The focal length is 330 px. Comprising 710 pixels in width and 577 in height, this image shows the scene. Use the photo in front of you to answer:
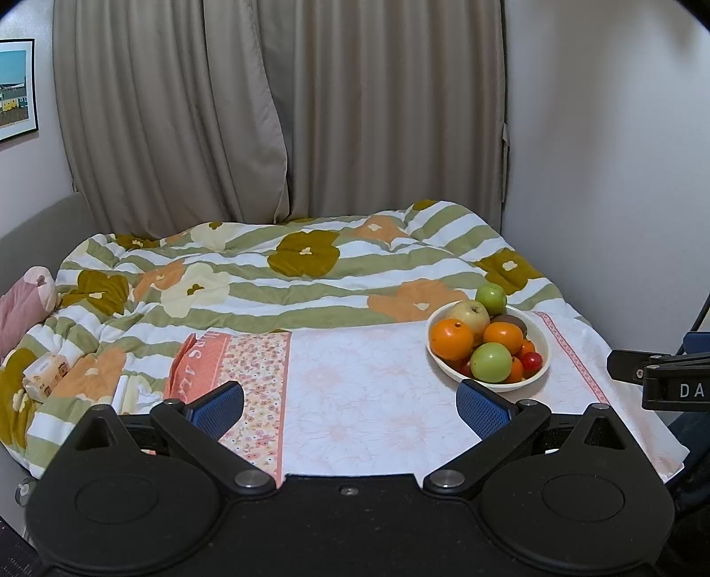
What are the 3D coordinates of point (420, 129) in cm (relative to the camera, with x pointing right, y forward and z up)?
(32.1, 130.8, 80.0)

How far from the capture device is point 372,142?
1.337 meters

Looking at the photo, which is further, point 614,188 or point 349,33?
point 349,33

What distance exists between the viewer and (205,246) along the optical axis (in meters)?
1.325

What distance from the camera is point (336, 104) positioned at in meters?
1.206

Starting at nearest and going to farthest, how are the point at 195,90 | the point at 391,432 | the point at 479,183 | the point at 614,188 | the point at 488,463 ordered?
the point at 488,463 < the point at 391,432 < the point at 614,188 < the point at 195,90 < the point at 479,183

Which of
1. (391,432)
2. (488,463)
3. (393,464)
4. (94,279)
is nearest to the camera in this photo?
(488,463)

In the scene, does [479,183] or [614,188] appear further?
[479,183]

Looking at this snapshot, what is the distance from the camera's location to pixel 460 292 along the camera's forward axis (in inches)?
35.70

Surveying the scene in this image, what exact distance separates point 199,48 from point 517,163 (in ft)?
4.890

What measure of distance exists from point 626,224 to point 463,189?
0.891 meters

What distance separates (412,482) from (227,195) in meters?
1.505

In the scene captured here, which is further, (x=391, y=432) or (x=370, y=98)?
(x=370, y=98)

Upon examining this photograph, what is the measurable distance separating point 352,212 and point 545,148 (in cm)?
93.4

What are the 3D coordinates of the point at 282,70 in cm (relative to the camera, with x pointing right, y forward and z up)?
(-27.9, 111.0, 100.0)

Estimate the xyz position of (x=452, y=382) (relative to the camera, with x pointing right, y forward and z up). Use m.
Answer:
(0.144, 0.439, -0.104)

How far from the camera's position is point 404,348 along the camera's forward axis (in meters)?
0.504

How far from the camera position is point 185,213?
1.416m

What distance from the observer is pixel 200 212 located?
4.570 ft

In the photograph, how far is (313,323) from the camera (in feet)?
2.805

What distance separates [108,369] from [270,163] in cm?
95.1

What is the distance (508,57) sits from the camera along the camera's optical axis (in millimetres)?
1057

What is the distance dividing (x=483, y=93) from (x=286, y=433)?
1554 mm
